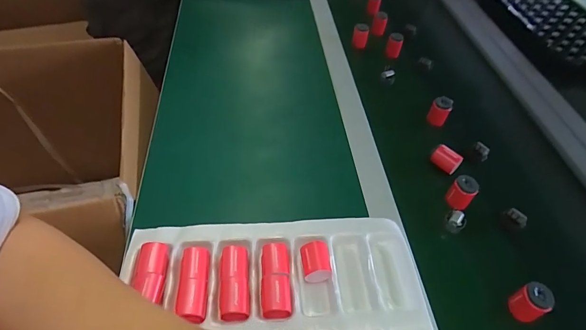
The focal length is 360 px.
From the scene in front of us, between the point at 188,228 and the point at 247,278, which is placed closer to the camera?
the point at 247,278

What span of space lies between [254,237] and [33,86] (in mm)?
509

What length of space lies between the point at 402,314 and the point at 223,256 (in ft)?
0.652

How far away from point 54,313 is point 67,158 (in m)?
0.598

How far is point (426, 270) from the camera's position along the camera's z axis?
0.550 meters

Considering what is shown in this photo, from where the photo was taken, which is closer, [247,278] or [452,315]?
[247,278]

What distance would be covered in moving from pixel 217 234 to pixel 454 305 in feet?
1.190

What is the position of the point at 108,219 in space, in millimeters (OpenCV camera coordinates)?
(-220, 65, 429)

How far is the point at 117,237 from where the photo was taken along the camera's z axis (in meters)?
0.437

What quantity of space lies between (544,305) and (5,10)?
6.385 feet

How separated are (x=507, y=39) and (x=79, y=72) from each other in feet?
2.912

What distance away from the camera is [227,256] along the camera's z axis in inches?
15.11

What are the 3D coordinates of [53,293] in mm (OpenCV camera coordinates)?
(-171, 92, 257)

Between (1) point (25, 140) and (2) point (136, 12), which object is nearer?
(1) point (25, 140)

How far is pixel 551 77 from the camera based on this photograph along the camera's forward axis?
2.484ft

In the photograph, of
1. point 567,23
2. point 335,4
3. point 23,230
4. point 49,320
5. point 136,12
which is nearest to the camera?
point 49,320

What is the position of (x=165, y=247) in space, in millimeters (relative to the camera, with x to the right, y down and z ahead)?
(-141, 91, 396)

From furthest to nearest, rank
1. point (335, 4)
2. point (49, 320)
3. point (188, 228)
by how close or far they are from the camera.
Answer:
point (335, 4) → point (188, 228) → point (49, 320)

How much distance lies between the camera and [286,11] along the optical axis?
78.0 centimetres

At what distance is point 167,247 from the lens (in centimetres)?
39.8

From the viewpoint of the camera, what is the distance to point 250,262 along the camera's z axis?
394 mm

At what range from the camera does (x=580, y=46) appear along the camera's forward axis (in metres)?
0.776

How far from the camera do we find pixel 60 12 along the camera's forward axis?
1.428 metres
